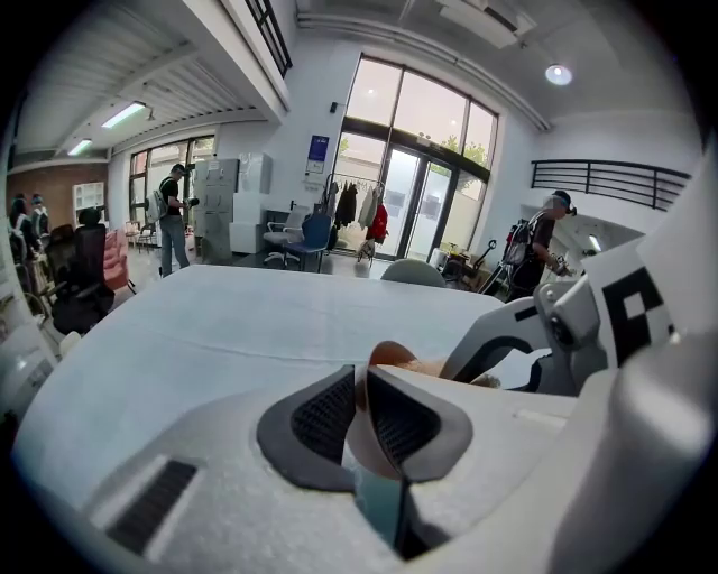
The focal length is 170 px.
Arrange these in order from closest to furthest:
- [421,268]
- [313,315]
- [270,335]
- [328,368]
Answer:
[328,368], [270,335], [313,315], [421,268]

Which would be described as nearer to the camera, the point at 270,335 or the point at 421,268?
the point at 270,335

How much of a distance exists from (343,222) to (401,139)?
2133mm

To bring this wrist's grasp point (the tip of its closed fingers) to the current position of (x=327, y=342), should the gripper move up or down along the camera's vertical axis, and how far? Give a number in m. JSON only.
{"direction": "down", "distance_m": 0.043}

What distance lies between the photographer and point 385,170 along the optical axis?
3.013 meters

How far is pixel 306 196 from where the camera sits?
2.810 meters

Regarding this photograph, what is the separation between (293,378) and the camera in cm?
18.9

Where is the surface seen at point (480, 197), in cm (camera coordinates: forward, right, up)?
(339.4, 300.4, 208.7)

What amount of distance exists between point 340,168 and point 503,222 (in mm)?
4035

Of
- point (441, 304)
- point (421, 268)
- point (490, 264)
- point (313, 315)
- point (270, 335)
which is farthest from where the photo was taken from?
point (490, 264)

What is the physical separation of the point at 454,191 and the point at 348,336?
4.318m

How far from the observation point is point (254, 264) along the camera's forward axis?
2263mm

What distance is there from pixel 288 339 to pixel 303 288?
17.0cm

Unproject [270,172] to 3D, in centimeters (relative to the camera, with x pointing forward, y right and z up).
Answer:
(252.0, -158.2, 198.1)

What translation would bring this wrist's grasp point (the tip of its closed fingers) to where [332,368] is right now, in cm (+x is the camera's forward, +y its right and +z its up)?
(10.6, -4.4, -6.5)

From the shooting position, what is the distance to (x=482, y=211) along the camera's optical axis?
11.104 feet

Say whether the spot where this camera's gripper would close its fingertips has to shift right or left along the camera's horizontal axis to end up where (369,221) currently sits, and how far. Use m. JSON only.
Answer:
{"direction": "right", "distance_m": 0.176}

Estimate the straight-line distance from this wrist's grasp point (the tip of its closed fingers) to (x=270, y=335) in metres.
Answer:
0.201

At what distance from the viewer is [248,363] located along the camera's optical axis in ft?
0.618

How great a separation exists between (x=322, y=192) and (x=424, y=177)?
2174 mm

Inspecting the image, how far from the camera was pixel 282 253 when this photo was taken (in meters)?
2.530

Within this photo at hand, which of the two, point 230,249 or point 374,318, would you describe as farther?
point 230,249

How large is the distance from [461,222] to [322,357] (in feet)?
14.665

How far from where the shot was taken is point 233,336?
0.722 feet

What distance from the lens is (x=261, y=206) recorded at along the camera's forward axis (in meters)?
2.441

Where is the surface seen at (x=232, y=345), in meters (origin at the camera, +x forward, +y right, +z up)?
(0.205, -0.184, -0.093)

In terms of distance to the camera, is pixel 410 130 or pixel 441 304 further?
pixel 410 130
